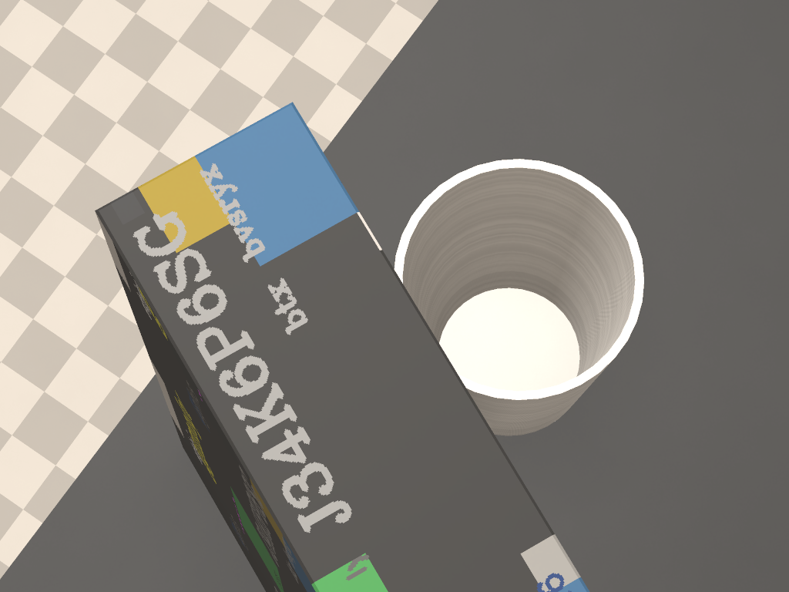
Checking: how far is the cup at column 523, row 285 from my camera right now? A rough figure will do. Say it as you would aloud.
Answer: One hundred three centimetres.
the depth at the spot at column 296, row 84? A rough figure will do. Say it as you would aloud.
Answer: One hundred sixty-eight centimetres.
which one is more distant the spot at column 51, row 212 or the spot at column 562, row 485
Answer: The spot at column 51, row 212.
